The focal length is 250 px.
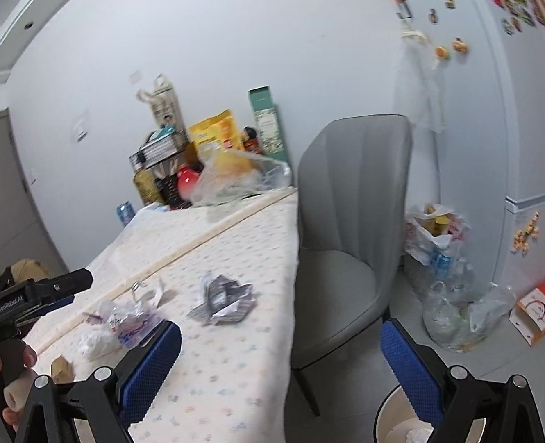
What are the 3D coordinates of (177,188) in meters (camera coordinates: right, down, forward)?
(-0.409, -0.149, 1.028)

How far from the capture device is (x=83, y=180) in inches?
48.68

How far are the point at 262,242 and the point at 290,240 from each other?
0.053m

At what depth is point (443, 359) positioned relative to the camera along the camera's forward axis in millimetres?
722

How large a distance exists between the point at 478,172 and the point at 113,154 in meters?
1.726

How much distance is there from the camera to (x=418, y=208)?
1087mm

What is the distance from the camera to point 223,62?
960 millimetres

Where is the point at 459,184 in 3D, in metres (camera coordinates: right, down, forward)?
(0.811, -0.188, 0.870)

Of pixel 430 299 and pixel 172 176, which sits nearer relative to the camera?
pixel 430 299

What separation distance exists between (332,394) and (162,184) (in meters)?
1.115

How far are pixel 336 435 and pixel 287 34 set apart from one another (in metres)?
1.600

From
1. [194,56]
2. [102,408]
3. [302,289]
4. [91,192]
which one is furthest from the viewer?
[91,192]

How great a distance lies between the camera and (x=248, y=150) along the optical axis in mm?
980

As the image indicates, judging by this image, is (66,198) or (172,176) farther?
(66,198)

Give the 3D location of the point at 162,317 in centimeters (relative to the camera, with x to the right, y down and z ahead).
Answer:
(-16.2, 13.7, 32.5)

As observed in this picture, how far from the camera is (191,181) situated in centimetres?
91.7

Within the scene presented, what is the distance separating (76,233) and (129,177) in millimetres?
720

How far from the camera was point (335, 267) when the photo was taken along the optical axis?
805 mm

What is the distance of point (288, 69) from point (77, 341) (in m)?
1.160

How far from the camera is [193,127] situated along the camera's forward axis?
906 millimetres

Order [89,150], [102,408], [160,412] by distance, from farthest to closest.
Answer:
[89,150] → [160,412] → [102,408]

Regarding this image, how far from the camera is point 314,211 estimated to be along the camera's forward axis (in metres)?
0.907

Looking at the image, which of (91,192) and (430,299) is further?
(91,192)
